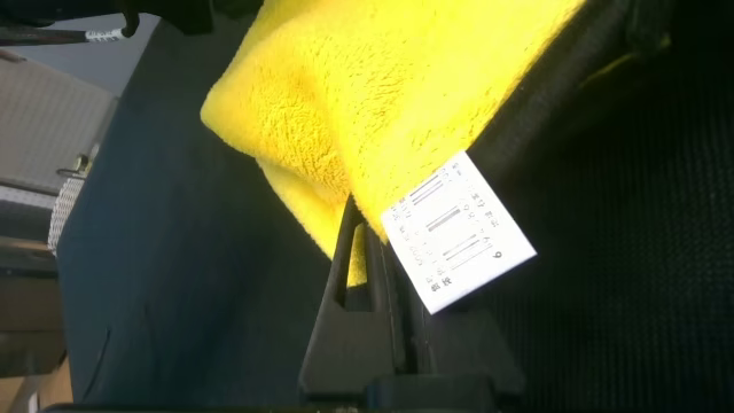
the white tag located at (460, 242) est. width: 1.0 in.
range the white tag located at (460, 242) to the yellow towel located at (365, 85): 2.7 in.
